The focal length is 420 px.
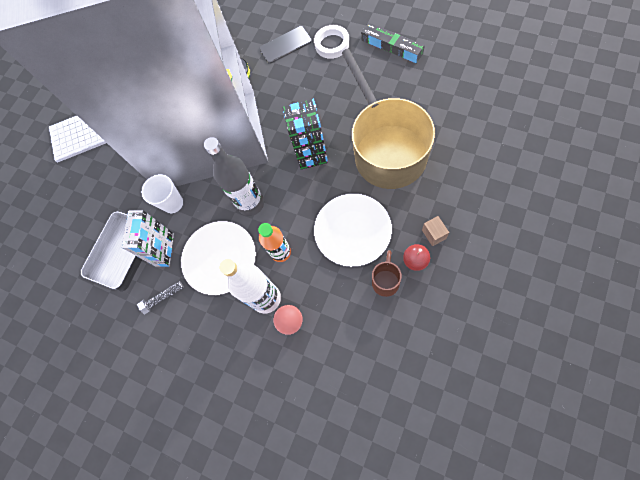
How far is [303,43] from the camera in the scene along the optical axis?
1.298 metres

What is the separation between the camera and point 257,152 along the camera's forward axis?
1.129 metres

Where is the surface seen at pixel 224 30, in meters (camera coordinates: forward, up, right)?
(1.038, 0.512, -0.233)

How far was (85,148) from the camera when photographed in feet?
4.134

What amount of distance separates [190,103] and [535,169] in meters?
0.855

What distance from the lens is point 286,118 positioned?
0.998m

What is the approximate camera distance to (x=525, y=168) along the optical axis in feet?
3.583

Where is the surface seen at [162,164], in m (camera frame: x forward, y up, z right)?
(1.085, 0.193, -0.402)

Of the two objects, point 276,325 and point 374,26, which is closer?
point 276,325

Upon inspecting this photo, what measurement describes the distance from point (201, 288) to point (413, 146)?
26.40 inches

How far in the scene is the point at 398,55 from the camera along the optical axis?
1.249 meters

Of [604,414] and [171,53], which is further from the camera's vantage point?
[604,414]

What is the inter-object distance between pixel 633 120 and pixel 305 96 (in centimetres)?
87.3

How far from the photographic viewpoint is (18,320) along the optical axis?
1.120 metres

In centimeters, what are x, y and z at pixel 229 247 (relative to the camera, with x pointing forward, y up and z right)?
(111.3, -2.0, -23.7)

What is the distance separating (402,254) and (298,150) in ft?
1.212

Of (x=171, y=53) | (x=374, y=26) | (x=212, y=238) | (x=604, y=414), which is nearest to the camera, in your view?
(x=171, y=53)

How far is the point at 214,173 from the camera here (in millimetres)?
960

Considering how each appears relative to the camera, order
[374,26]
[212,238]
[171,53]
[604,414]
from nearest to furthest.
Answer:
[171,53], [604,414], [212,238], [374,26]

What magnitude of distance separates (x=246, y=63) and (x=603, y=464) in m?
1.328

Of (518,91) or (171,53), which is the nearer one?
(171,53)

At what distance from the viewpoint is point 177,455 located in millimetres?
966

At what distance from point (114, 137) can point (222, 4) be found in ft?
2.368
